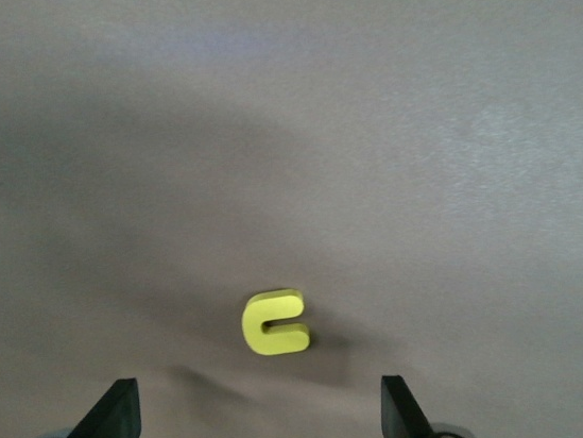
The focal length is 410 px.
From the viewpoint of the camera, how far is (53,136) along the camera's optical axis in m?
0.151

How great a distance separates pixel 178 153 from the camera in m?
0.151

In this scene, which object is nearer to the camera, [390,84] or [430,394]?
[390,84]

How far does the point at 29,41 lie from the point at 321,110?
10.6 centimetres

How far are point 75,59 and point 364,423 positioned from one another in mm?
180

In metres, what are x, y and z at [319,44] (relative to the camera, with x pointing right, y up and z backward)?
(0.009, 0.060, -0.143)

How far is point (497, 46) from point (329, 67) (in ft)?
0.189

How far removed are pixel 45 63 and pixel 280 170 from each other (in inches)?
3.64

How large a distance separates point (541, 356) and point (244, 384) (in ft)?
0.393

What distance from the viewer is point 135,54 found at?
0.476 ft

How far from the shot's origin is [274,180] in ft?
0.498

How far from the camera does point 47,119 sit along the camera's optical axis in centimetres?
15.0

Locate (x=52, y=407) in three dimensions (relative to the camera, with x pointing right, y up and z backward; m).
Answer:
(-0.102, -0.081, -0.171)

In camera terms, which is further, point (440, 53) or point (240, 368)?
point (240, 368)

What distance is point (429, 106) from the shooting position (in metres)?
0.146

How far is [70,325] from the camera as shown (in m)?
0.164

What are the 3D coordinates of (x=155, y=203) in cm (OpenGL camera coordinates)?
(-5.1, 0.6, -15.4)

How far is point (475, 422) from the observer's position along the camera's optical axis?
168mm

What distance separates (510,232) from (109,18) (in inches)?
6.43

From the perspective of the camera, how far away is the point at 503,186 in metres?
0.150
